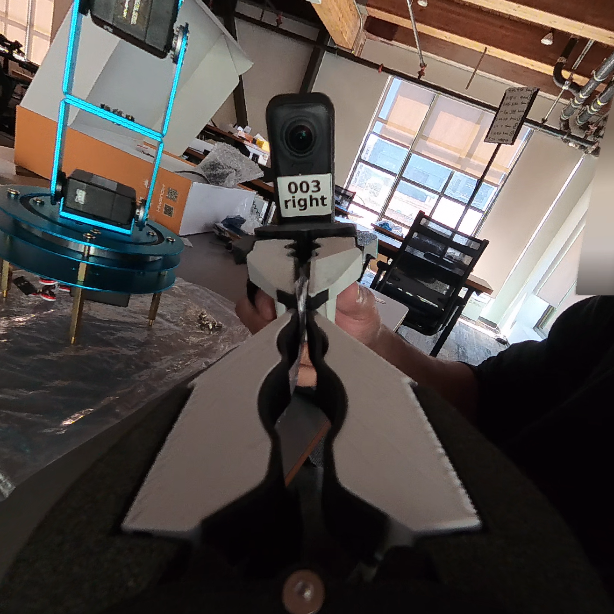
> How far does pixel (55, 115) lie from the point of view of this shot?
601 mm.
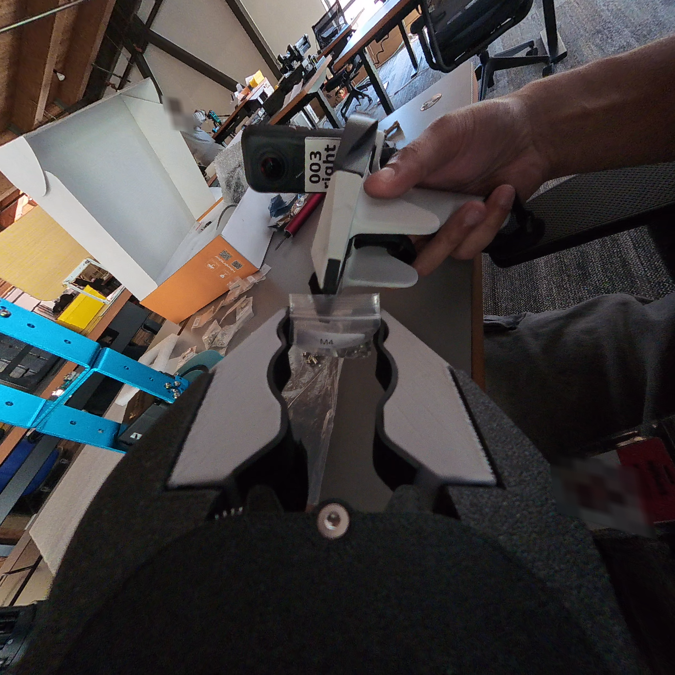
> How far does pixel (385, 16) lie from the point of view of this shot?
1627 mm.
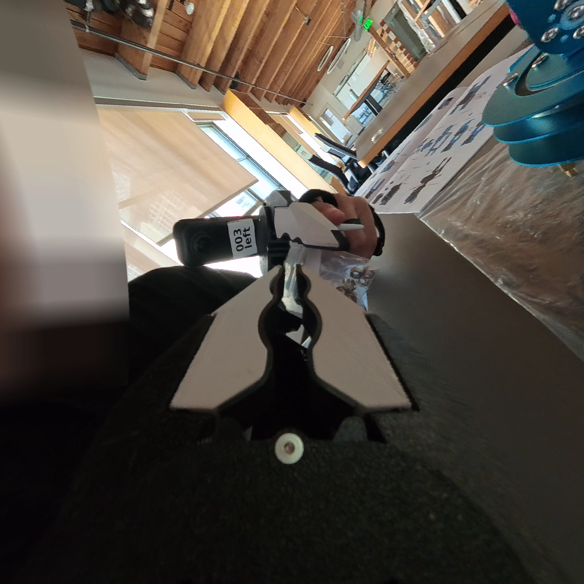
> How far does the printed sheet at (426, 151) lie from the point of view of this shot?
411 mm.
